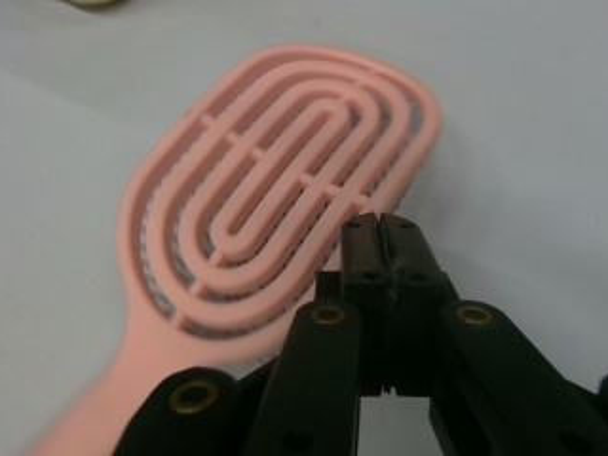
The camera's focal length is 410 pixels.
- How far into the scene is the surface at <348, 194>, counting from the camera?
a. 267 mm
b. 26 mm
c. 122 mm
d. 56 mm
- c
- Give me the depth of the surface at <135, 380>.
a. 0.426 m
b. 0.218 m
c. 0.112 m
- c
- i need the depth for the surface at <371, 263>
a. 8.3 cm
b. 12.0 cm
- a
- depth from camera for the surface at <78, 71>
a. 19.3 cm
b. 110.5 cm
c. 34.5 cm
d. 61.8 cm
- a
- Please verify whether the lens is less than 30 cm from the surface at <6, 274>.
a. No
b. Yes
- b
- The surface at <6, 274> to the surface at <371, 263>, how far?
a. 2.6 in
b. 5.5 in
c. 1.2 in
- b
